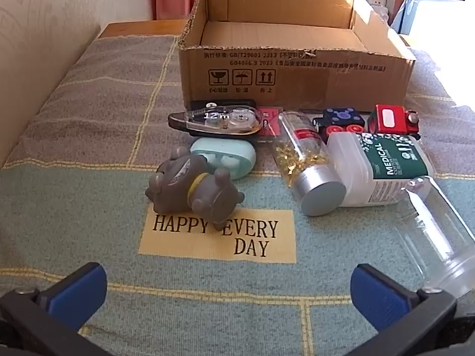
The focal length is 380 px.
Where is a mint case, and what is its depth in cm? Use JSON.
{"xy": [229, 157], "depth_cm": 32.9}
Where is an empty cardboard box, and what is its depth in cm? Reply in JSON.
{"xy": [297, 69], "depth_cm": 37.2}
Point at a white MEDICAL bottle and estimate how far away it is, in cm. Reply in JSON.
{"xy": [377, 162], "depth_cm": 29.1}
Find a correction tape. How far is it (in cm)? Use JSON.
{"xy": [219, 119], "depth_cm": 35.0}
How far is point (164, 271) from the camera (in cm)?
26.9
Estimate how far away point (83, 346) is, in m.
0.068
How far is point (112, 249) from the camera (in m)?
0.282
